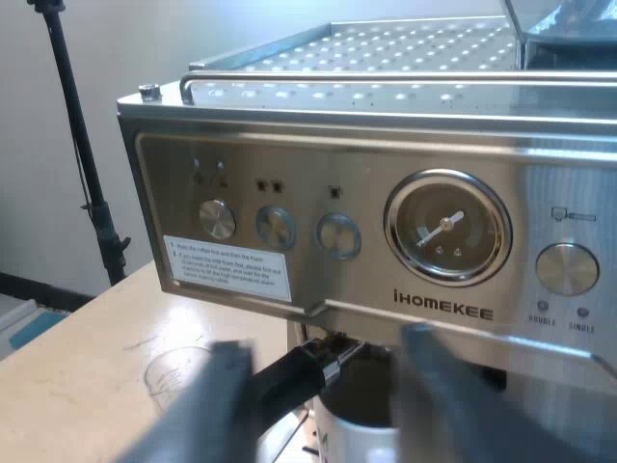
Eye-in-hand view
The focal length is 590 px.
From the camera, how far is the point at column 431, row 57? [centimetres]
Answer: 30 cm or so.
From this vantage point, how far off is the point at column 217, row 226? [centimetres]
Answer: 27 cm.
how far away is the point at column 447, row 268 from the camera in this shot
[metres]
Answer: It's roughly 0.22 m from the lens.
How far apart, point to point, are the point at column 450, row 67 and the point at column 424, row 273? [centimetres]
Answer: Roughly 10 cm.
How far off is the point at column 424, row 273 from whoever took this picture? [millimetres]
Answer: Depth: 227 mm.
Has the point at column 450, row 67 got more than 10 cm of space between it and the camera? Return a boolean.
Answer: true
